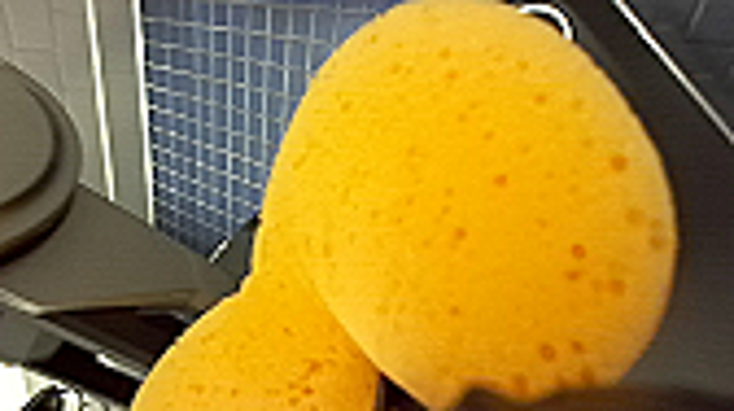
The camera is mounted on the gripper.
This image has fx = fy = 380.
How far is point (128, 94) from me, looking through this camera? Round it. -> About 0.99 metres.
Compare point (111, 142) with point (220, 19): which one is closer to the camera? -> Point (220, 19) is nearer.
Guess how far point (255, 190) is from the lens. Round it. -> It's 0.87 metres away.
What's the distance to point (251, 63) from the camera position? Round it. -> It's about 0.77 metres away.
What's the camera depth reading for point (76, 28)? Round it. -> It's 0.85 metres away.
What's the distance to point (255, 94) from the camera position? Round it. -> Roughly 0.79 metres.
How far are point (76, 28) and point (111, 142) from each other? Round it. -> I get 0.27 metres.
